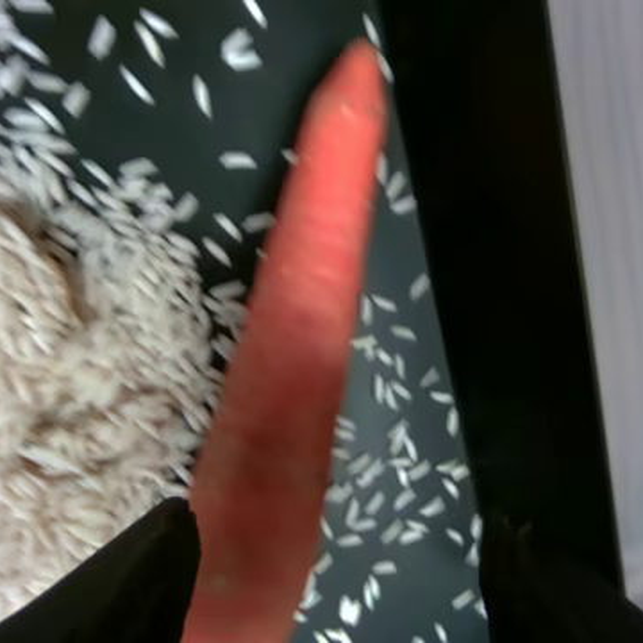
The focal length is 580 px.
Aligning the TCP with the carrot at (265, 458) requires a shift to the left.
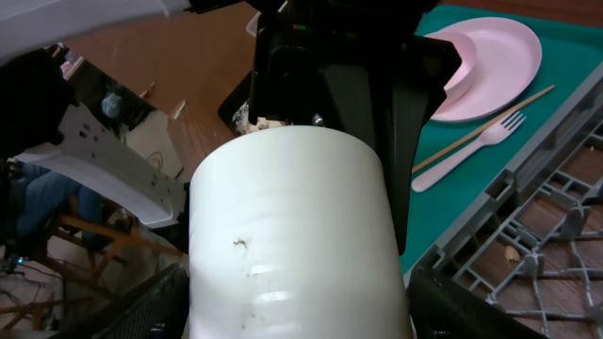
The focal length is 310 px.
Aligning the TCP with the chopstick at (547, 89) requires a shift to the right.
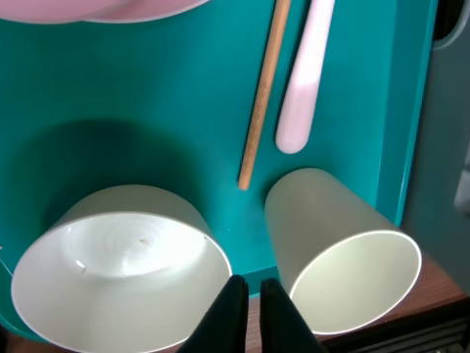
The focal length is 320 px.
Aligning the TCP with the pale pink plate at (121, 16) requires a shift to the left.
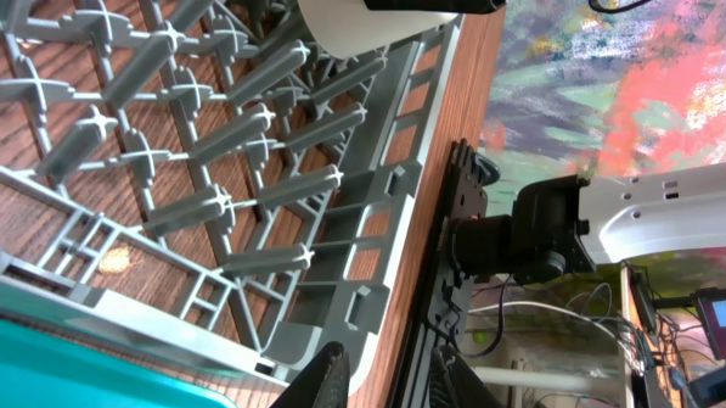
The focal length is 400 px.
Aligning the TCP with the teal tray at (77, 393) requires a shift to the left.
